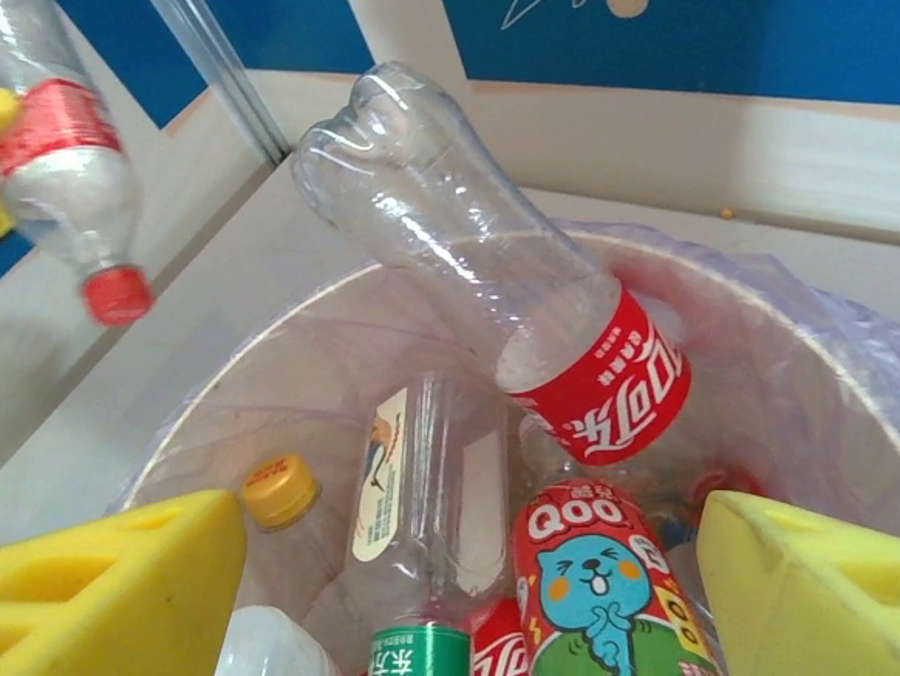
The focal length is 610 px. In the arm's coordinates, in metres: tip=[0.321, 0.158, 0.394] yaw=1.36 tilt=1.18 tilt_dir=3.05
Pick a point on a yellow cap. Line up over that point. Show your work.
Yellow cap: at (282, 491)
Going straight down, the gripper lands at: (577, 663)
Gap right in the image ≈ -0.119 m
Gap up in the image ≈ 0.069 m
Image right, in the arm's axes = (cos(yaw), sin(yaw)) = (cos(1.36), sin(1.36)) = (0.209, 0.978)
Image up, in the arm's axes = (-sin(yaw), cos(yaw)) = (-0.978, 0.209)
Move = gap right × image right + gap up × image up = -0.119 × (0.209, 0.978) + 0.069 × (-0.978, 0.209) = (-0.092, -0.102) m
New position = tip + move = (0.321, 0.158) + (-0.092, -0.102) = (0.229, 0.056) m
Distance to move = √((-0.092)² + (-0.102)²) = 0.137 m
Lined up already (within 0.02 m)? 0.137 ≥ 0.02, so no
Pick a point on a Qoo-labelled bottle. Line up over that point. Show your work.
Qoo-labelled bottle: at (599, 585)
Going straight down, the gripper lands at: (577, 663)
Gap right in the image ≈ 0.008 m
Gap up in the image ≈ 0.024 m
Image right, in the arm's axes = (cos(yaw), sin(yaw)) = (cos(1.36), sin(1.36)) = (0.209, 0.978)
Image up, in the arm's axes = (-sin(yaw), cos(yaw)) = (-0.978, 0.209)
Move = gap right × image right + gap up × image up = 0.008 × (0.209, 0.978) + 0.024 × (-0.978, 0.209) = (-0.022, 0.013) m
New position = tip + move = (0.321, 0.158) + (-0.022, 0.013) = (0.299, 0.171) m
Distance to move = √((-0.022)² + 0.013²) = 0.026 m
Lined up already (within 0.02 m)? 0.026 ≥ 0.02, so no
